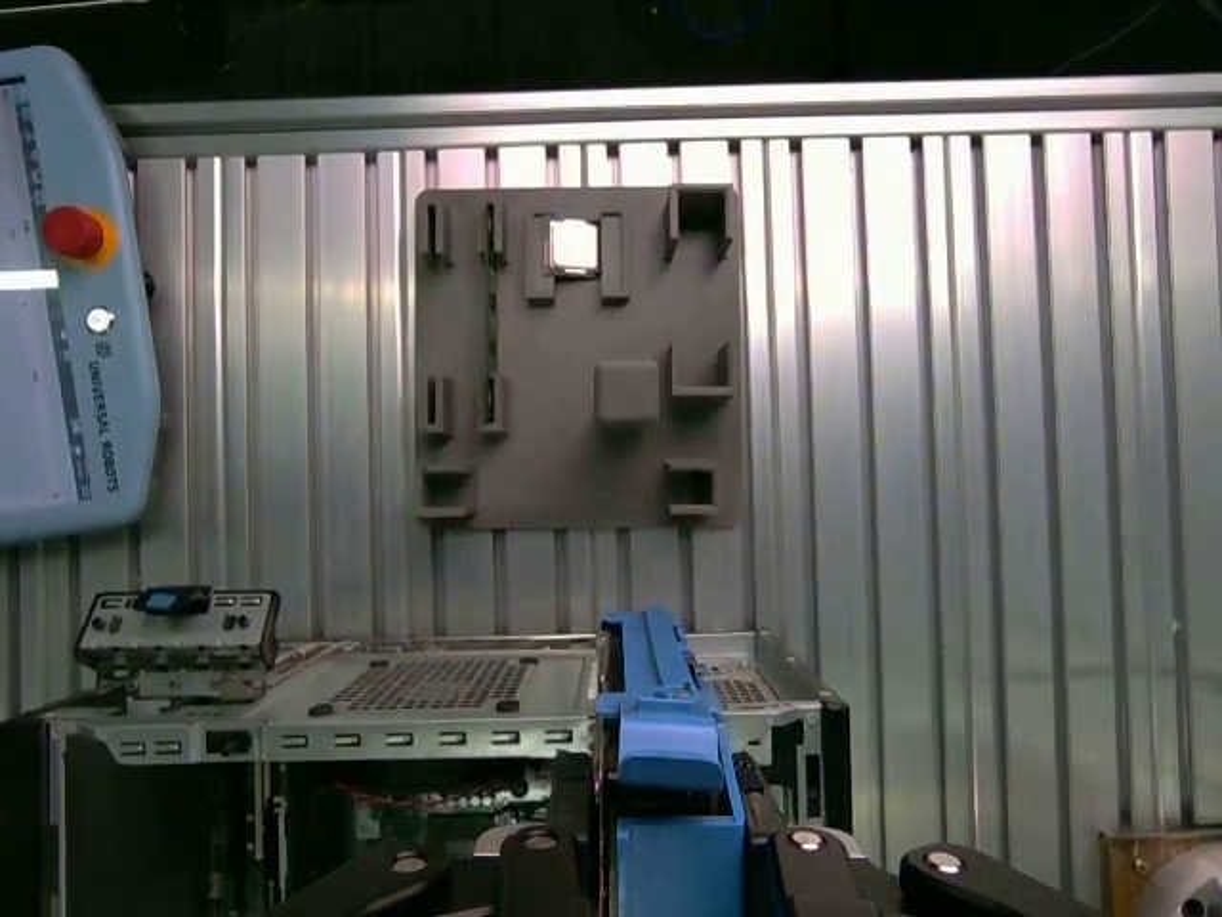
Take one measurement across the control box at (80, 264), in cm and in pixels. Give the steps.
True size ≈ 27.9 cm
Edges: (80, 71), (80, 532)
Apparent size = 532 - 71 = 461 px
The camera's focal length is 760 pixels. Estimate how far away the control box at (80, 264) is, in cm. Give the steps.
Depth = focal length * true size / apparent size = 760 * 27.9 / 461 = 46.0 cm
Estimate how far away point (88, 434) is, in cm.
45.0
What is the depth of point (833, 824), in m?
0.31
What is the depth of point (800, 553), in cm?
48.4
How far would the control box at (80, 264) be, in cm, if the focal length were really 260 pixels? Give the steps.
Depth = focal length * true size / apparent size = 260 * 27.9 / 461 = 15.7 cm
